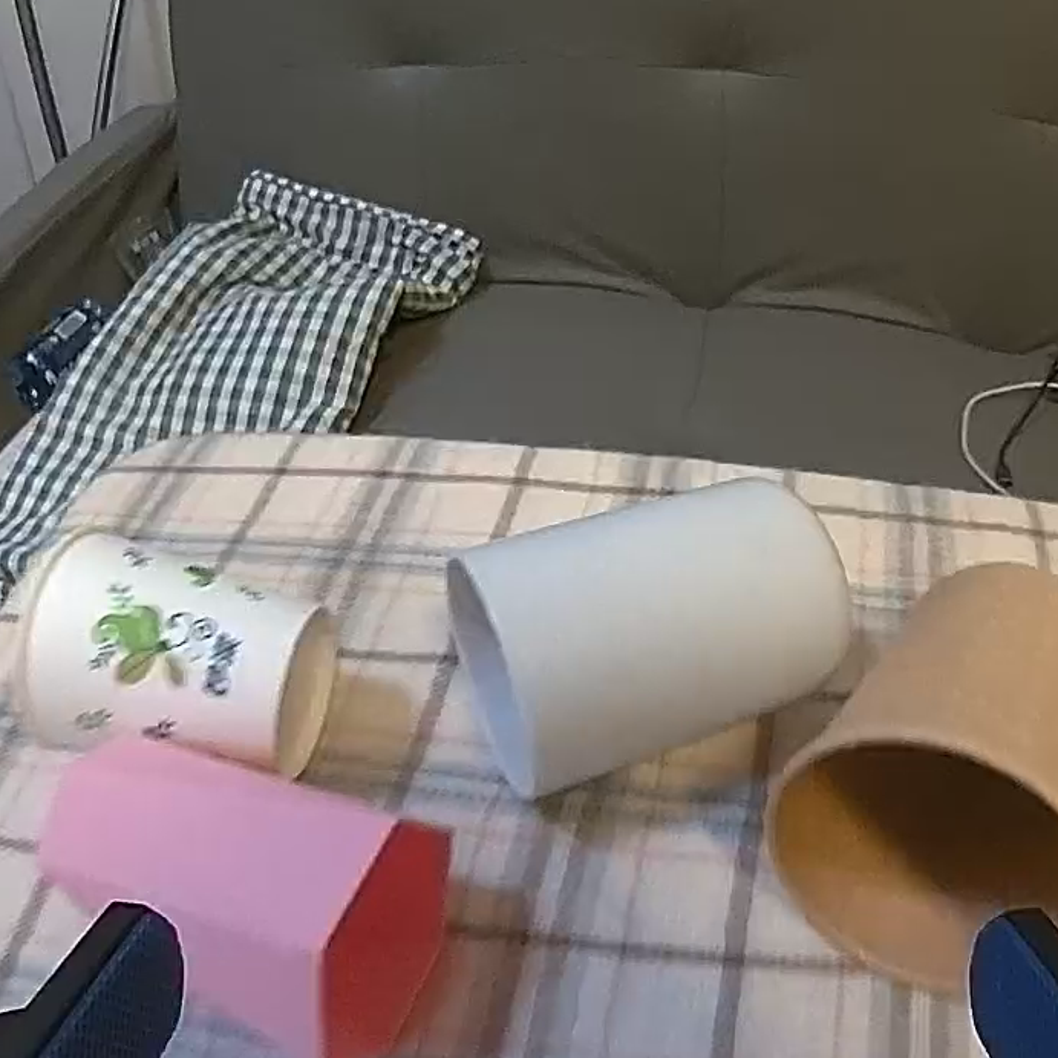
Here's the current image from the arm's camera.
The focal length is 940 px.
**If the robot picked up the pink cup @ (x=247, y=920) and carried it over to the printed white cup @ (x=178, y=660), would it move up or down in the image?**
up

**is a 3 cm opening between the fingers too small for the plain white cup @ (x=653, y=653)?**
yes

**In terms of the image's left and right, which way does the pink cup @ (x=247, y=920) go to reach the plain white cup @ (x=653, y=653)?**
right

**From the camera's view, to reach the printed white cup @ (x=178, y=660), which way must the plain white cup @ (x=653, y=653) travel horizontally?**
left

